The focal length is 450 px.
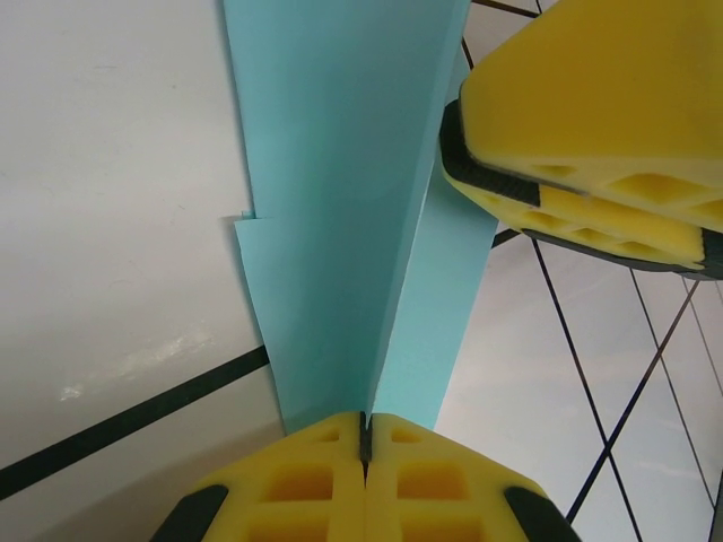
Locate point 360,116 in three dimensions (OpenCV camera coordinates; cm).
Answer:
(0.0, -4.2, 11.9)

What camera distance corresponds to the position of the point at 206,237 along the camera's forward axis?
0.09 metres

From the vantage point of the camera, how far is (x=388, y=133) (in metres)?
0.12

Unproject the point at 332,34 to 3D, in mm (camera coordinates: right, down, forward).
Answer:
(-7, -65, 120)

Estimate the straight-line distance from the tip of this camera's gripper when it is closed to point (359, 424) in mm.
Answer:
11

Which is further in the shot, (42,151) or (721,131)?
(42,151)

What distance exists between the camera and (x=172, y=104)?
0.301 ft

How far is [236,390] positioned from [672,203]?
0.272 ft

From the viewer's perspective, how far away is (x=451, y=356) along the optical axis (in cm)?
12.7

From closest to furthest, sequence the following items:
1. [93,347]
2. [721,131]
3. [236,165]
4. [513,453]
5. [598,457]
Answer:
[721,131] → [93,347] → [236,165] → [513,453] → [598,457]

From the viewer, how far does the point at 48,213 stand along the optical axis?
7.3cm

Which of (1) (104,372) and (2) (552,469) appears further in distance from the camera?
(2) (552,469)

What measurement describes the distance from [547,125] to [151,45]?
0.08 metres

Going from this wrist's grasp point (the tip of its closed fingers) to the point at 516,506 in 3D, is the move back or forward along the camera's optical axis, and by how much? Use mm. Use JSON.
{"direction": "back", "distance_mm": 34}

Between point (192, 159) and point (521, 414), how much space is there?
128 mm

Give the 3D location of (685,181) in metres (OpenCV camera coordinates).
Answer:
(0.048, -0.014, 0.065)

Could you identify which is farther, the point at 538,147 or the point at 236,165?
the point at 236,165

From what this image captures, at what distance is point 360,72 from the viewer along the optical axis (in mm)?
123

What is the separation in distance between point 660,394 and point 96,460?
26.9cm

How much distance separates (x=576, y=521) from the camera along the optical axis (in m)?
0.16

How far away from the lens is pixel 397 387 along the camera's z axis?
4.33 inches

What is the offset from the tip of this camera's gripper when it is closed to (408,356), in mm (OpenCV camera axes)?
(11, -13, 20)

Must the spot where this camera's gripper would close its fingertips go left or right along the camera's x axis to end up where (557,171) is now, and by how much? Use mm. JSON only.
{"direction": "right", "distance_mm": 31}

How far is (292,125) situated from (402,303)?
0.05 metres

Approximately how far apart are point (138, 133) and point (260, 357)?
0.05 meters

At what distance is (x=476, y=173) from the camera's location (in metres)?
0.09

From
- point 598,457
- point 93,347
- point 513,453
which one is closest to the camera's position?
point 93,347
